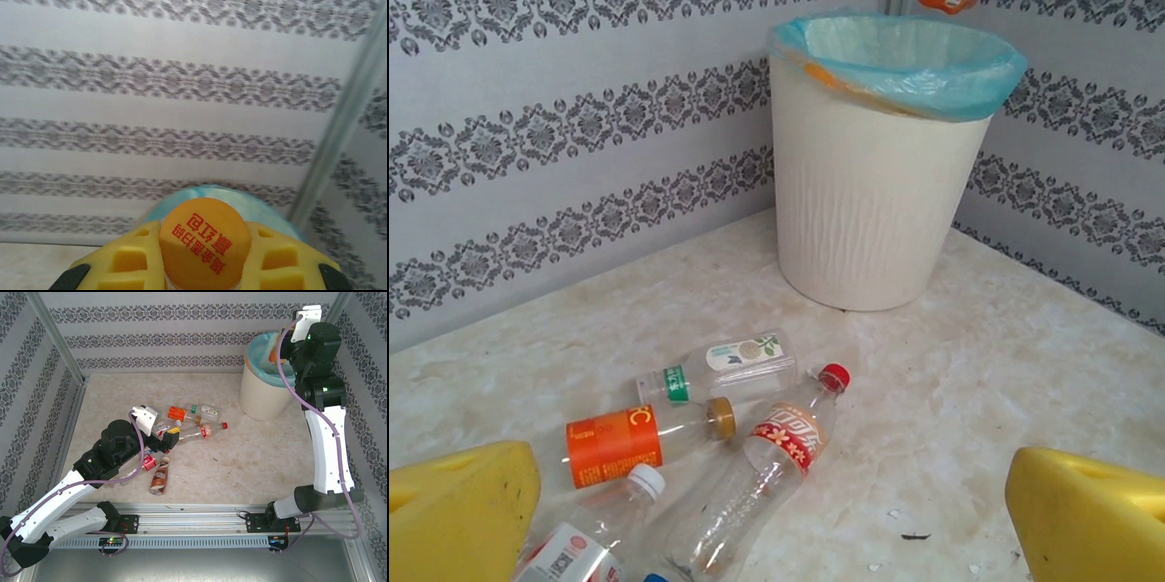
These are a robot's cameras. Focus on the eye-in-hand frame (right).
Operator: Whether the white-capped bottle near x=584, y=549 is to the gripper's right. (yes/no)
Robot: No
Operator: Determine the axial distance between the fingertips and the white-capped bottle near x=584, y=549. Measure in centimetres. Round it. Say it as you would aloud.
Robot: Fifteen centimetres
